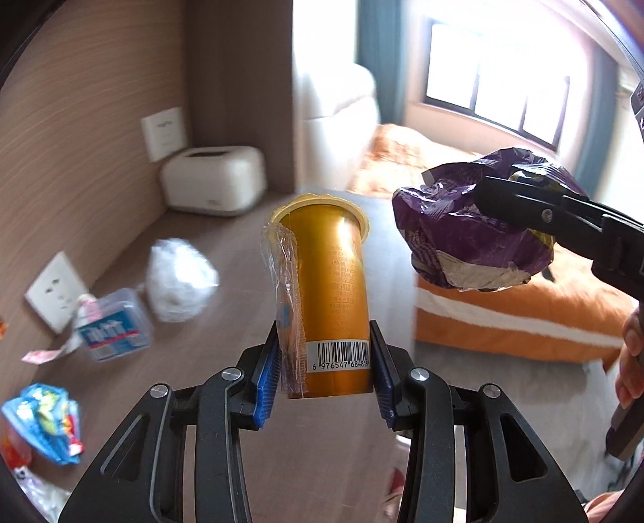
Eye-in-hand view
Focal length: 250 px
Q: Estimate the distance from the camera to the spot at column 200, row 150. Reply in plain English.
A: It's about 36.8 cm away.
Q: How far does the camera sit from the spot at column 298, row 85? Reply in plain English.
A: About 30.1 cm from the camera.
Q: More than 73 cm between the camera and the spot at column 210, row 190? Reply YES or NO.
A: NO
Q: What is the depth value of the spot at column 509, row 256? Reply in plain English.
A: The camera is 9.3 cm from the spot at column 509, row 256.
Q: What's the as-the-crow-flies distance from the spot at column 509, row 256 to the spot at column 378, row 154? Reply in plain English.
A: roughly 143.8 cm
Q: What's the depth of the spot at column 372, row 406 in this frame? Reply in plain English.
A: The camera is 18.0 cm from the spot at column 372, row 406.
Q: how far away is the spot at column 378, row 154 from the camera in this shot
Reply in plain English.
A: 134.0 cm or so.
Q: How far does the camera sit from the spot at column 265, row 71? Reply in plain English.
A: About 28.5 cm from the camera.
